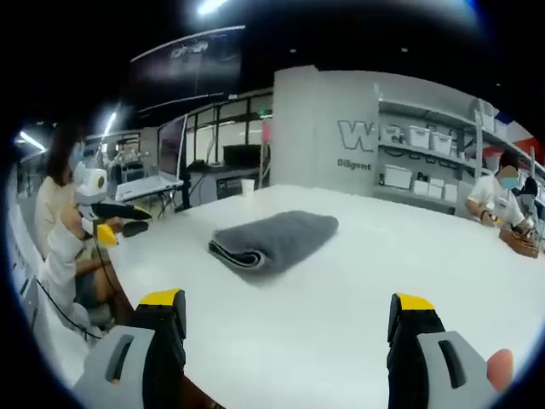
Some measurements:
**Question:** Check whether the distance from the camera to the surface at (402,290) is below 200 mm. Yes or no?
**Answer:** No.

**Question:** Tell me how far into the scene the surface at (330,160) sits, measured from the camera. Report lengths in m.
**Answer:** 2.723 m.

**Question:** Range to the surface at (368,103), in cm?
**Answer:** 218.5 cm.

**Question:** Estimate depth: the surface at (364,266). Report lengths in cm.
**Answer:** 36.0 cm.

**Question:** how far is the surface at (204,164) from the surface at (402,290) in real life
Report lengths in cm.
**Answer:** 298.4 cm.

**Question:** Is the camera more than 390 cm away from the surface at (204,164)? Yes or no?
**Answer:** No.

